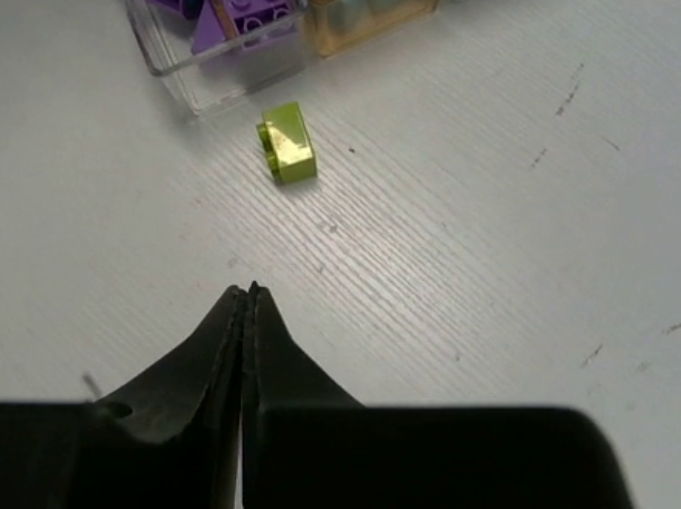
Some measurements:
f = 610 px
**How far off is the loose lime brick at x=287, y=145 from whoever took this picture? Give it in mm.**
302 mm

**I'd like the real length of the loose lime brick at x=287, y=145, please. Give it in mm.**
42 mm

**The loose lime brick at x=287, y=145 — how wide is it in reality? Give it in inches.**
0.9 in

